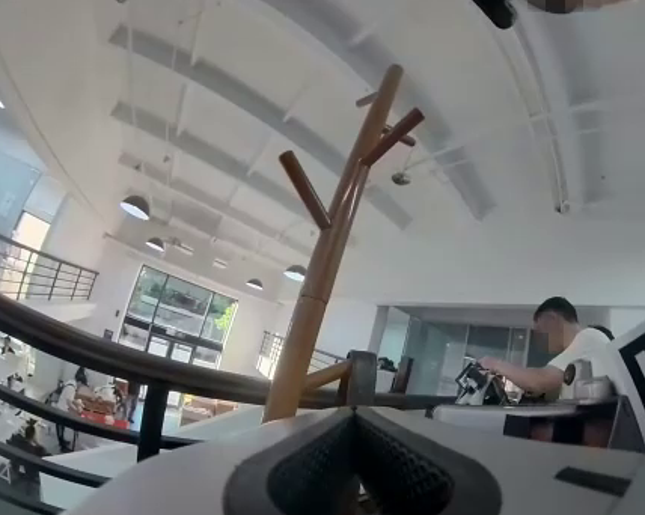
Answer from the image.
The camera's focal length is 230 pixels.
In this picture, how far from the camera is the spot at pixel 247,369? I need it in metres.
Answer:
5.86 m
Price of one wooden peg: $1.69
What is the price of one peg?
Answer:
$1.69
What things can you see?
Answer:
A wooden stand with pegs, a dark railing, hanging lamps, large windows, a white ceiling and some people are in view.
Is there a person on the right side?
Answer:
Yes, a person with dark hair is on the right side.
Depth reading at the rack at 330,259? I need it in metres.
Answer:
0.24 m
I'd like the distance from the camera to the spot at pixel 262,179. I need it in metres.
Answer:
4.23 m
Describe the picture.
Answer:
A tilted view from a gripper shows a wooden stand with pegs in front of a dark railing, inside a bright, high-ceilinged room with a person working at the right.
